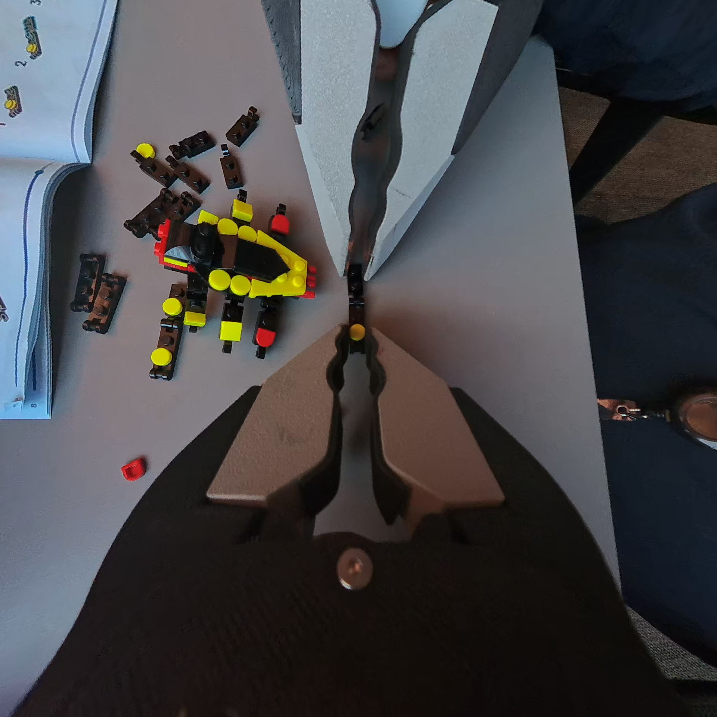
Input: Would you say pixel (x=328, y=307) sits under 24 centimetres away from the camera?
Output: Yep.
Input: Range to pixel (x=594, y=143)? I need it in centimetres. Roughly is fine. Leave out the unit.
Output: 36
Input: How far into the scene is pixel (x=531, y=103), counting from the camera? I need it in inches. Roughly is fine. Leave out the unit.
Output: 7
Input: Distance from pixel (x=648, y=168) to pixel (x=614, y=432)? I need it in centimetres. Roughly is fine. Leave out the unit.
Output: 137
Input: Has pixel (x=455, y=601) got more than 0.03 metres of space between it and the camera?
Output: Yep.
